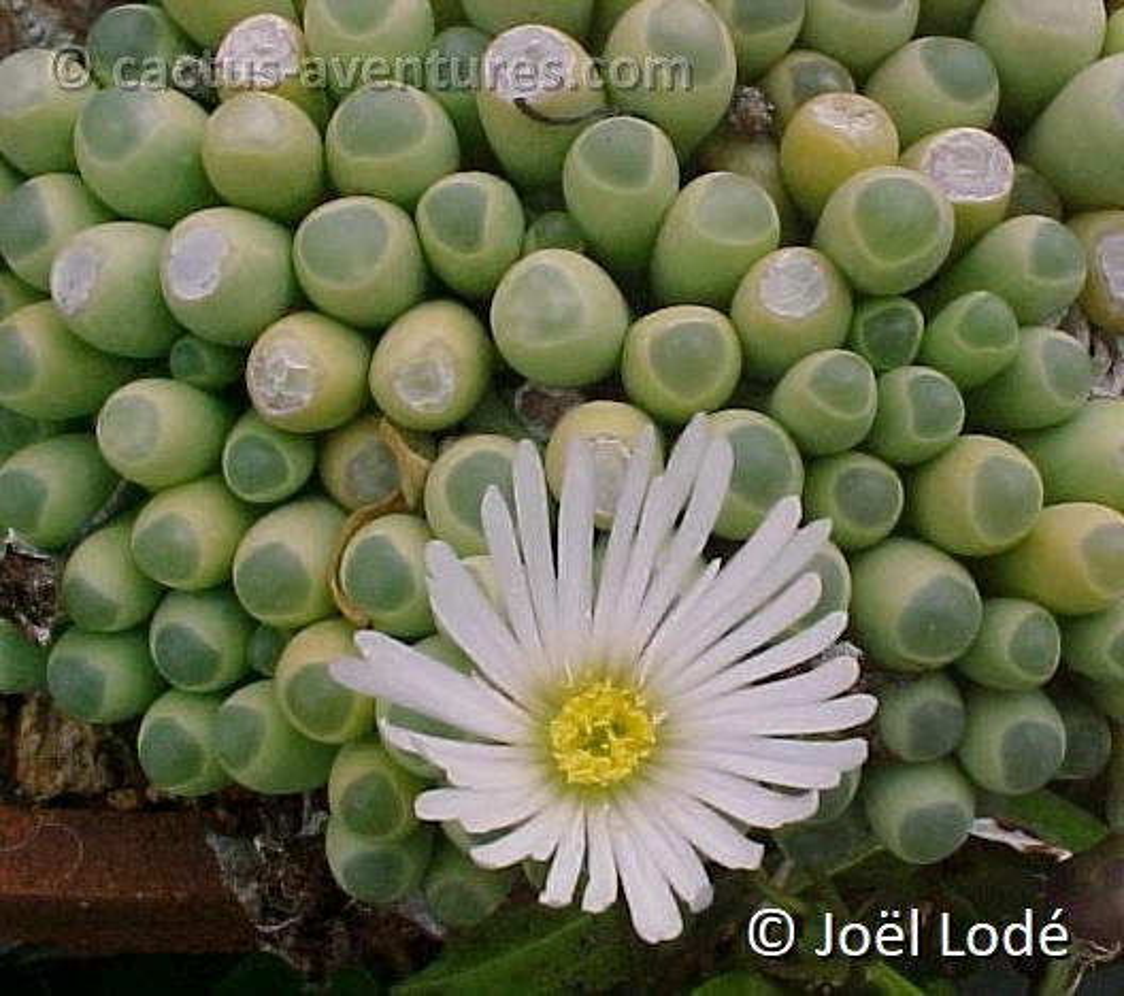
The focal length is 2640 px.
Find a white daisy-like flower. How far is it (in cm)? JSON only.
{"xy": [626, 686], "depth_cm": 17.0}
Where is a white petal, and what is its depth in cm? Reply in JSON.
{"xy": [622, 537], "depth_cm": 16.1}
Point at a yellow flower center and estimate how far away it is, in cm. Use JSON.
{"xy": [601, 735], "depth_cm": 17.0}
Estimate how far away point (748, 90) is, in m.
0.178
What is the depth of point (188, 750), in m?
0.178
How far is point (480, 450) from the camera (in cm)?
16.8
